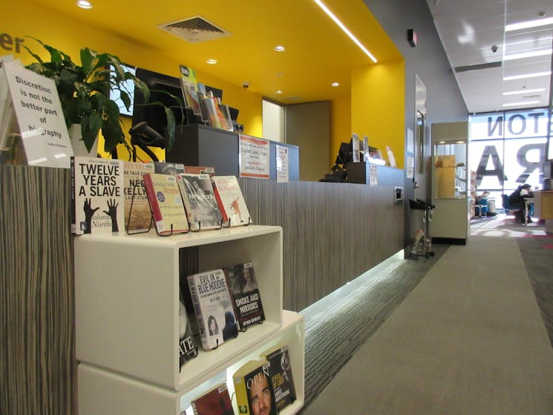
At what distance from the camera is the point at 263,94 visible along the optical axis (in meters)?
8.07

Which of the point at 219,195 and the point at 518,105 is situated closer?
the point at 219,195

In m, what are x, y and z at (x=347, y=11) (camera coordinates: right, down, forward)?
(0.75, -2.09, 3.98)

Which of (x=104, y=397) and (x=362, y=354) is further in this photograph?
(x=362, y=354)

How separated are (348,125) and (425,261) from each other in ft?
14.6

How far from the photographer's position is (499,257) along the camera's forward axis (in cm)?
516

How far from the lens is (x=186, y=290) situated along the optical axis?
4.56 ft

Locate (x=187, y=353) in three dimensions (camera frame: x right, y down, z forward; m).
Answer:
(-0.26, 0.42, 1.07)

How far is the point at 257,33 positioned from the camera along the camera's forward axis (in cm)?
482

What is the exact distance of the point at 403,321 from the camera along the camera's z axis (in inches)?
105

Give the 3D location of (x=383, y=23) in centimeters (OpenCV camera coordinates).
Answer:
(124, -214, 434)

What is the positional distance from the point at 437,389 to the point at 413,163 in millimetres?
4506

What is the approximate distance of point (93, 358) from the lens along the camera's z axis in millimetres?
1089

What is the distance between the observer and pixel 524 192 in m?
10.6

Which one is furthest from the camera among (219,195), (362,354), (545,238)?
(545,238)

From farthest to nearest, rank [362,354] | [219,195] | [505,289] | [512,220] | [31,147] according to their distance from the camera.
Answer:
[512,220] > [505,289] > [362,354] > [219,195] > [31,147]

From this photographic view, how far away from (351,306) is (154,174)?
2.30 m

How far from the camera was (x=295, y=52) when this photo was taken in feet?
18.1

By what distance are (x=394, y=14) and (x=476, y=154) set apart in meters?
11.1

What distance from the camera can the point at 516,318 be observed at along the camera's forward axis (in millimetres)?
2762

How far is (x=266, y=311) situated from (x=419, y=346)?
51.3 inches

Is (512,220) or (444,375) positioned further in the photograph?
(512,220)

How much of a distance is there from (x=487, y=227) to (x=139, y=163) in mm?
9925
